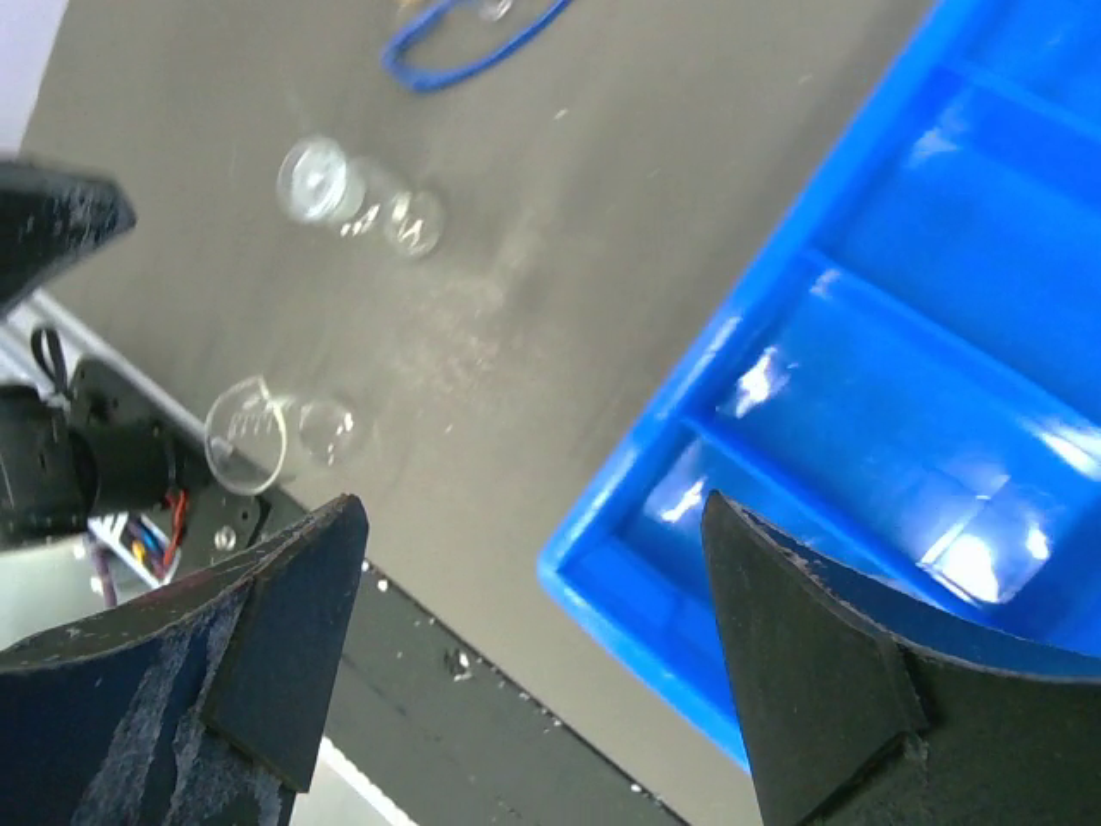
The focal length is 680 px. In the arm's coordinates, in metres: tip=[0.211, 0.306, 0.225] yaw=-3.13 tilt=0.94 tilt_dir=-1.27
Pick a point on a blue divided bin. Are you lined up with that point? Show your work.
Blue divided bin: at (888, 391)
Where the gripper would land if lowered straight down: (686, 463)
Error right in the image ≈ 0.092 m
Error up in the image ≈ 0.035 m
Image right, in the arm's axes = (cos(yaw), sin(yaw)) = (cos(-3.13), sin(-3.13)) = (-1.000, -0.012)
Image up, in the arm's axes = (-sin(yaw), cos(yaw)) = (0.012, -1.000)
Move = error right × image right + error up × image up = 0.092 × (-1.000, -0.012) + 0.035 × (0.012, -1.000) = (-0.092, -0.036) m
New position = tip + move = (0.211, 0.306) + (-0.092, -0.036) = (0.119, 0.270) m
Distance to move = √((-0.092)² + (-0.036)²) = 0.099 m
Lined up (within 0.02 m)? 0.099 ≥ 0.02, so no
